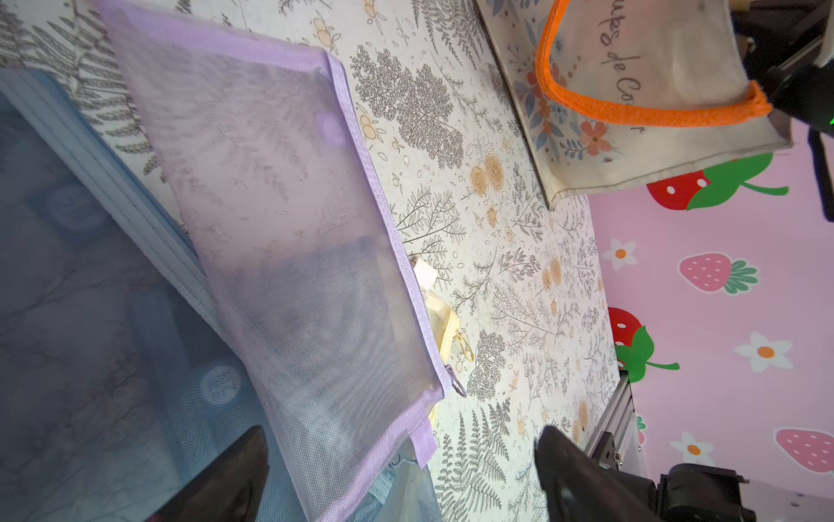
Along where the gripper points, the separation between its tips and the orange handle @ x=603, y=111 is 24 centimeters.
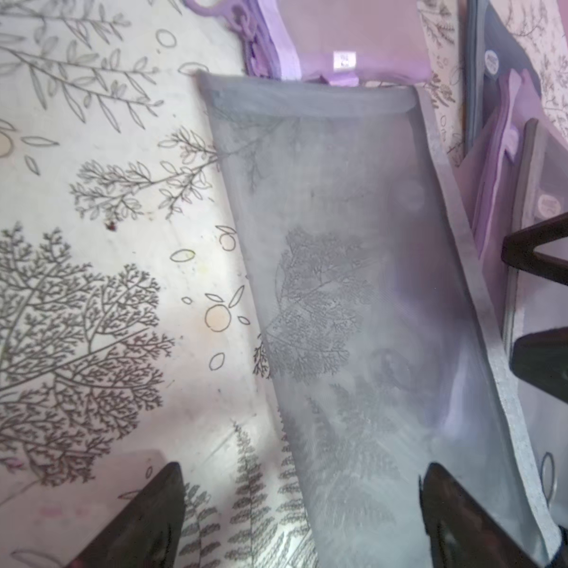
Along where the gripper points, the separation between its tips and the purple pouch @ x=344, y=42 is 11 centimeters.
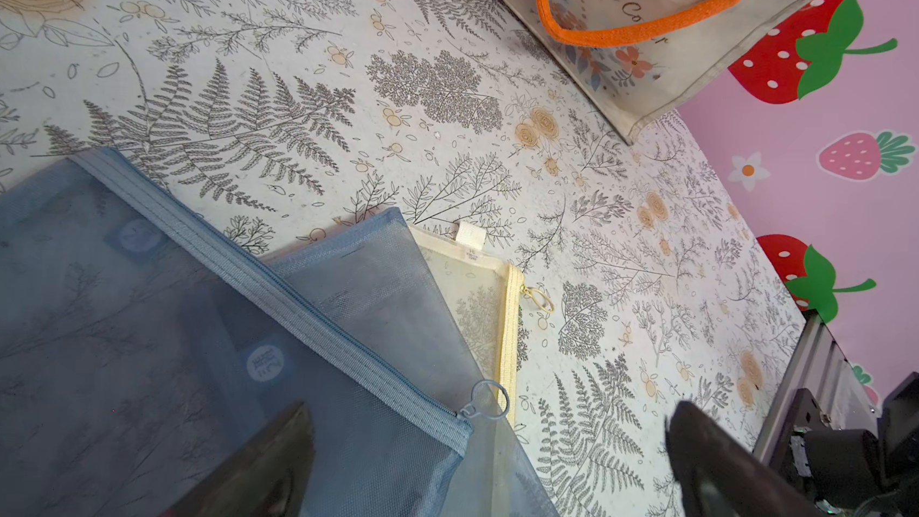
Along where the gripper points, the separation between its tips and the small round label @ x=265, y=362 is 6 centimeters.
